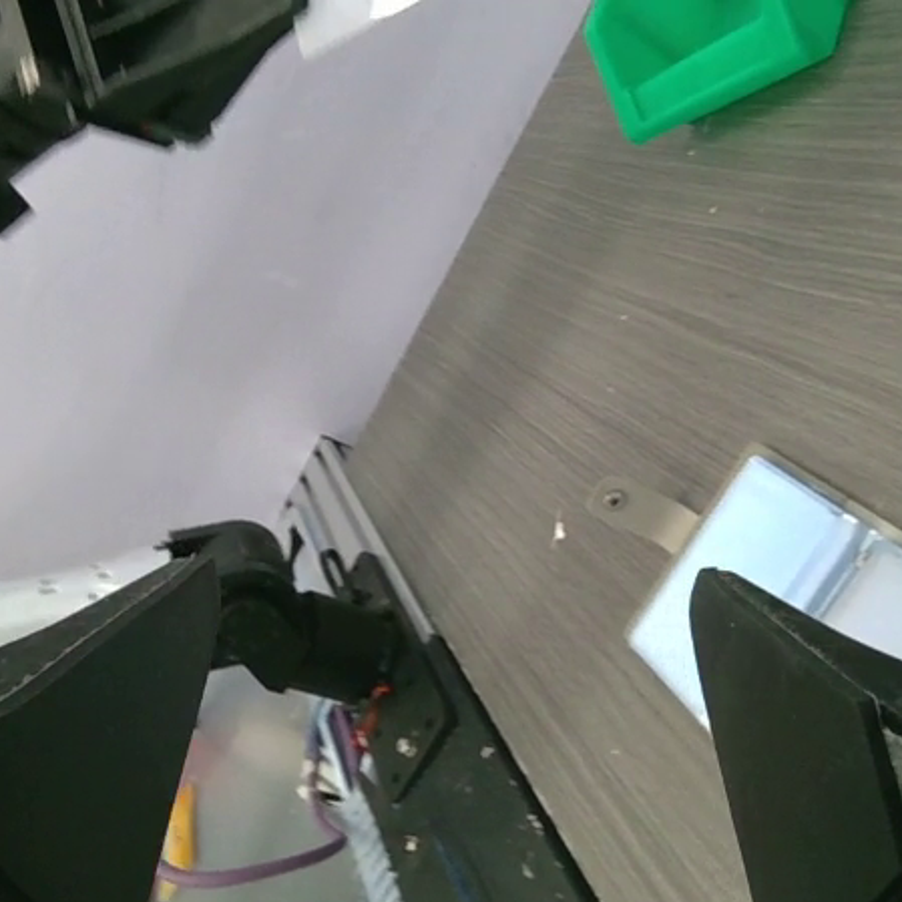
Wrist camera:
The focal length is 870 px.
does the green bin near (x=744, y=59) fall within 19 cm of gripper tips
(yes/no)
No.
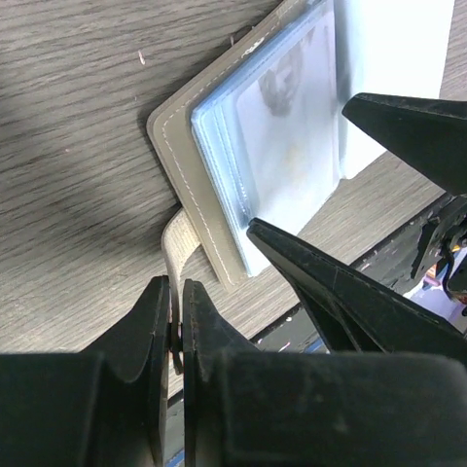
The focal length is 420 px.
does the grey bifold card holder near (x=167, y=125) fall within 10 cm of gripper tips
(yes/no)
Yes.
